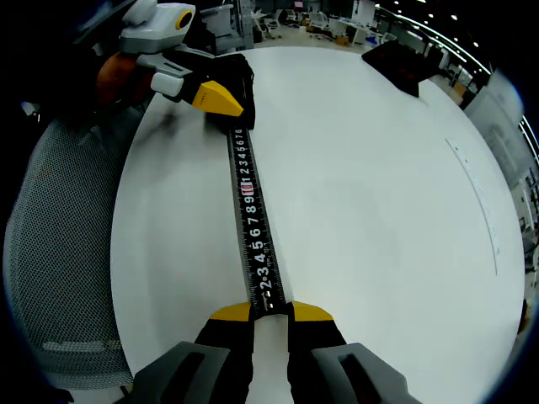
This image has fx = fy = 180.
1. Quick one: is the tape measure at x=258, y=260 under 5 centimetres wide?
yes
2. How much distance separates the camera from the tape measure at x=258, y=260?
11.8 centimetres
